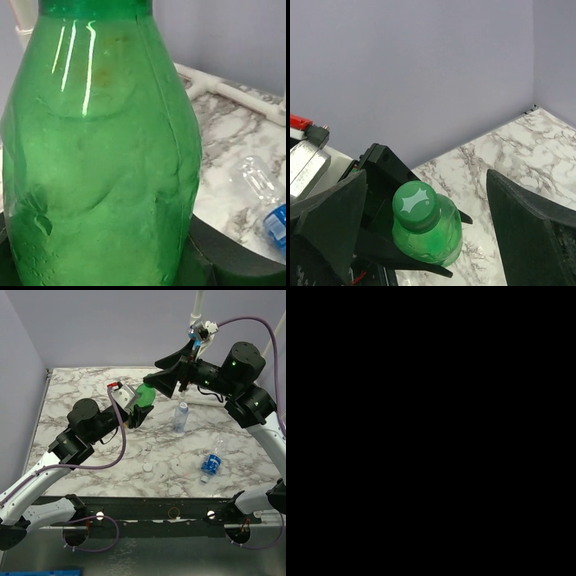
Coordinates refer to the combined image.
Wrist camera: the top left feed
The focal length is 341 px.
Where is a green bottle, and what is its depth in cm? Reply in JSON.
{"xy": [96, 202], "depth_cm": 7.6}
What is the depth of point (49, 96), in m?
0.072
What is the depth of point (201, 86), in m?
0.768
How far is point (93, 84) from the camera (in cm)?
7.0
